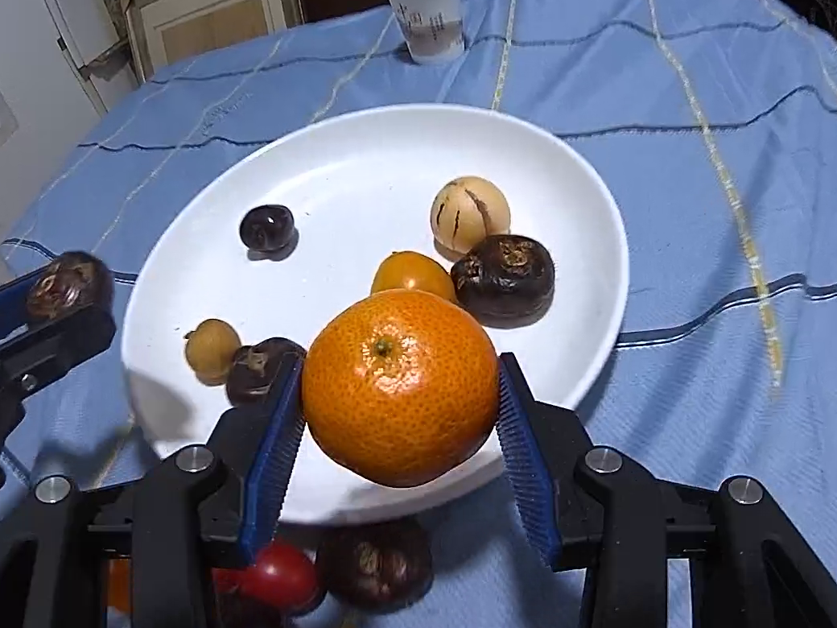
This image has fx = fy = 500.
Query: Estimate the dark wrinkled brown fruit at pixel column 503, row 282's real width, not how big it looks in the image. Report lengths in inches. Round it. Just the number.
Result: 2
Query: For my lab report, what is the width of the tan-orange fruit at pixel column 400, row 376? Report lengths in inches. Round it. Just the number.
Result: 2
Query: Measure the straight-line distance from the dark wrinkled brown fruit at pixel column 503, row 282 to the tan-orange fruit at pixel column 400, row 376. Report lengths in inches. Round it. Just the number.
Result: 5
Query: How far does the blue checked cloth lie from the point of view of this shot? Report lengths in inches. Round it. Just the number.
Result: 13
